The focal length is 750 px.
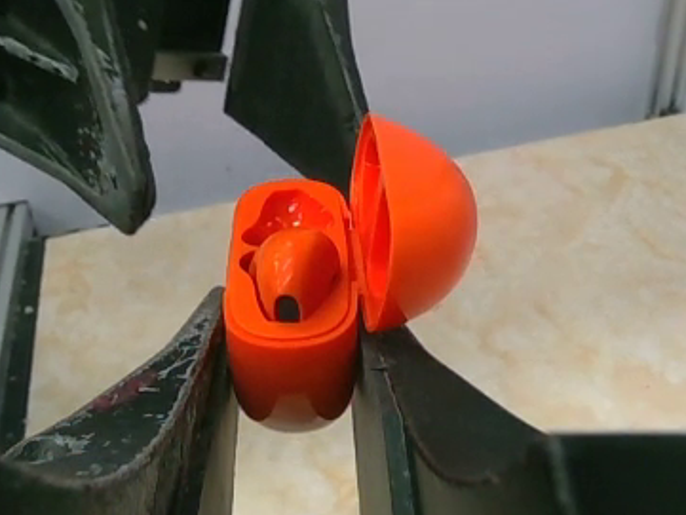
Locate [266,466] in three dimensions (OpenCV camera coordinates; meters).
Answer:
(-0.049, 0.134, 0.489)

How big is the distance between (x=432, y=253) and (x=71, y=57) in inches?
3.65

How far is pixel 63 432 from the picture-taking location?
0.080 m

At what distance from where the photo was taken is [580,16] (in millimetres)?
800

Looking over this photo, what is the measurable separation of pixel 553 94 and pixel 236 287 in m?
0.802

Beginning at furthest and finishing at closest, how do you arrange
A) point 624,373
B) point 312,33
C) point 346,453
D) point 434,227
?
point 624,373 → point 346,453 → point 312,33 → point 434,227

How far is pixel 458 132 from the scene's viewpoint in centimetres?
84.6

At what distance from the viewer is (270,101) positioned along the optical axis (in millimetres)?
207

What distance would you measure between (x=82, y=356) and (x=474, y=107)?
1.629ft

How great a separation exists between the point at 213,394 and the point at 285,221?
5.0 centimetres

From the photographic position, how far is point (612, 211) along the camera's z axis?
688 millimetres

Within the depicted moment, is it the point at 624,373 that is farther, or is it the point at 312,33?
the point at 624,373

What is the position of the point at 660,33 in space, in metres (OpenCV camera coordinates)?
(0.361, -0.256, 0.837)

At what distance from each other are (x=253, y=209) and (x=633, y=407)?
44.1 cm

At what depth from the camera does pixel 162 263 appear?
665mm

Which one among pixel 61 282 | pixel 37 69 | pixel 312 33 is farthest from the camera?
pixel 61 282

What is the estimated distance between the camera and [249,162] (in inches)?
31.45

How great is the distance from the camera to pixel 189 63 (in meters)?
0.230

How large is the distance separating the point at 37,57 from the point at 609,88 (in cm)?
81.3

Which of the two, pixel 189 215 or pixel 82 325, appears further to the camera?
pixel 189 215

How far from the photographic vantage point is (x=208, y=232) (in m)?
0.699

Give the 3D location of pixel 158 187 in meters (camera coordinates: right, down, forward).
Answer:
(-0.197, -0.075, 0.788)

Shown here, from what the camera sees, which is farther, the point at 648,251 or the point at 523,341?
the point at 648,251
